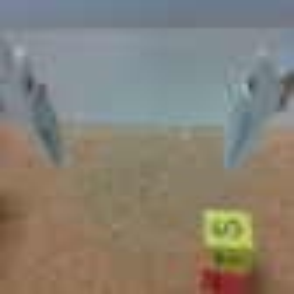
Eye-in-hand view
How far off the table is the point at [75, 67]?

~6.9 cm

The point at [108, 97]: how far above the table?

~2.9 cm

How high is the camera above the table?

~31.6 cm

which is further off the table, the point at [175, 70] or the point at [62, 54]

The point at [62, 54]

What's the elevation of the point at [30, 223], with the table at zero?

~0.0 cm

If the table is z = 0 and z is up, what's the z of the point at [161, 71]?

~6.3 cm

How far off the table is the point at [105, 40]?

~10.1 cm

